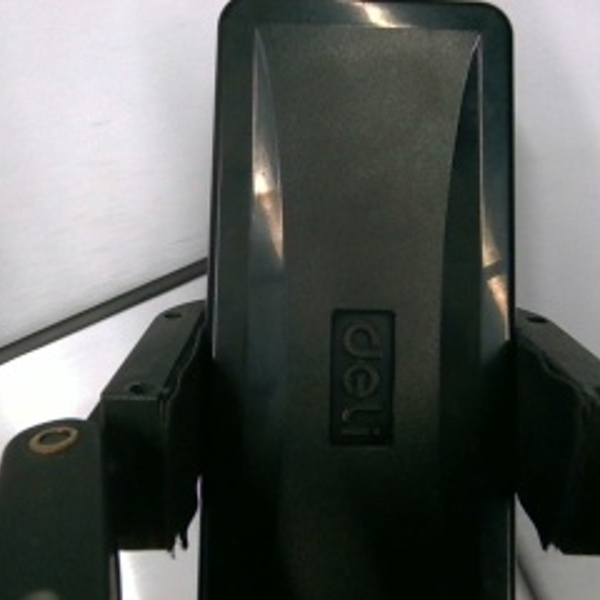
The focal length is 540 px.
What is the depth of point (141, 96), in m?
0.118
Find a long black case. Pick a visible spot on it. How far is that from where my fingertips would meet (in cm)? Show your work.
Where the fingertips would meet: pixel (334, 341), depth ≈ 11.2 cm
Long black case: pixel (361, 293), depth ≈ 7.7 cm
Ahead = object depth - fingertip depth = 7.7 - 11.2 = -3.5 cm
Right of the fingertips ≈ 0.1 cm
Down from the fingertips ≈ -0.9 cm
Distance = √(ahead² + right² + down²) = √((-3.5)² + 0.1² + (-0.9)²) = 3.6 cm
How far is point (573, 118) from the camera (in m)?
0.123
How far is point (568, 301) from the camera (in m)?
0.119
